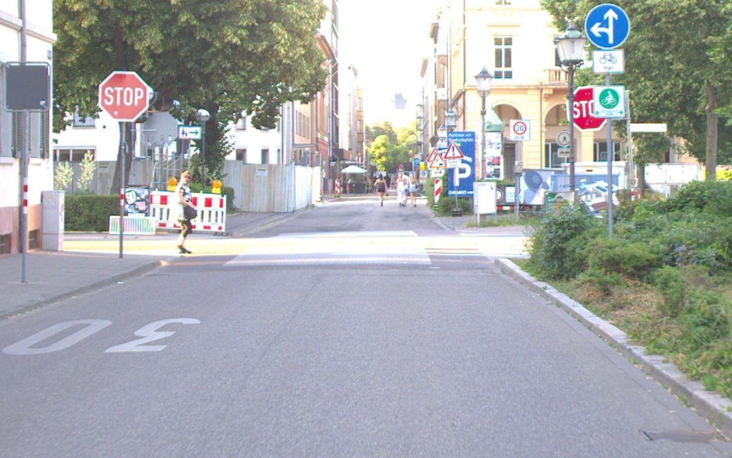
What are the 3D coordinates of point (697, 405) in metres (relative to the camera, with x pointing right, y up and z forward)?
(2.30, -1.22, 13.63)

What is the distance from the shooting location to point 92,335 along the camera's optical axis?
64.7 feet

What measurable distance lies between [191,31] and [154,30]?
7.90m

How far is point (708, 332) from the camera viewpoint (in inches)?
592

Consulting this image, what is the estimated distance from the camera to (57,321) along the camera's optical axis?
71.2 ft

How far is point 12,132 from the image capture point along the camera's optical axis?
109ft

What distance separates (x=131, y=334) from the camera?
65.0 feet

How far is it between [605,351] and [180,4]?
3797 centimetres

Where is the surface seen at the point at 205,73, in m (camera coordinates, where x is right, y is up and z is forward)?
(-4.48, 4.29, 54.84)

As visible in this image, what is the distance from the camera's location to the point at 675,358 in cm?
1608

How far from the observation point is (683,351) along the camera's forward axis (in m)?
16.2

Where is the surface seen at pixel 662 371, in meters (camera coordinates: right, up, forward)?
(2.39, -1.14, 15.83)

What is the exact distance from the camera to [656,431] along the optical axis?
40.2ft

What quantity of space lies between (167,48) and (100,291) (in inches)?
1141

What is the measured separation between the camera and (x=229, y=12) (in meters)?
53.4
